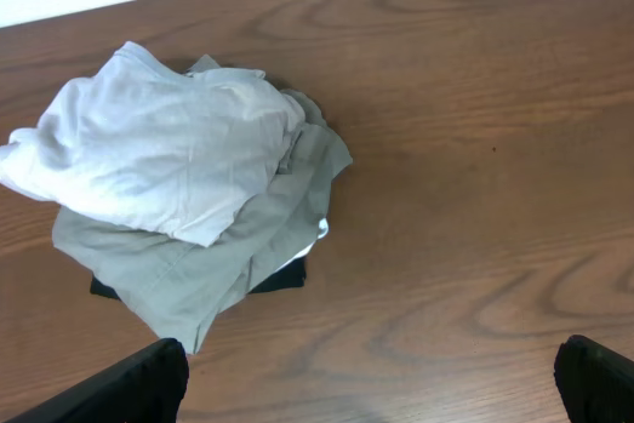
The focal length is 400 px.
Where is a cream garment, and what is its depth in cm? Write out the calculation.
Position in the image: (155, 146)
Opposite edges: (43, 113), (277, 169)
Span in pixels = √((277 - 43)² + (169 - 113)²) = 241 px
True span ≈ 21.7 cm
Distance = focal length · true span / span in pixels = 400 · 21.7 / 241 = 36.0 cm
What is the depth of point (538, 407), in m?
0.437
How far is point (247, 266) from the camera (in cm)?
36.3
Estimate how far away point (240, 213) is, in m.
0.360
